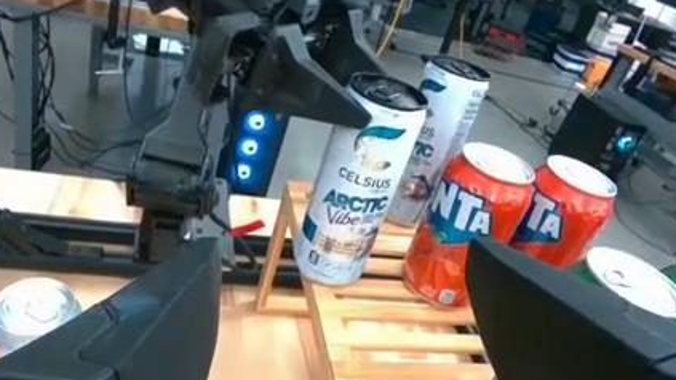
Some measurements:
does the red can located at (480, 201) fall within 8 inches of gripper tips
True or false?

false

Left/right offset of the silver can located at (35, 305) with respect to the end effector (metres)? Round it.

left by 0.21 metres

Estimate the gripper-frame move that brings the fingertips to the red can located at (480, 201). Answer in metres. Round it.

right by 0.11 metres, down by 0.09 metres, forward by 0.23 metres

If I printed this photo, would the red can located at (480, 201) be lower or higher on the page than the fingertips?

higher

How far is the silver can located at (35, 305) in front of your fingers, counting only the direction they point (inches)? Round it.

about 9 inches

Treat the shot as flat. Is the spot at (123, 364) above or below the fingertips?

below

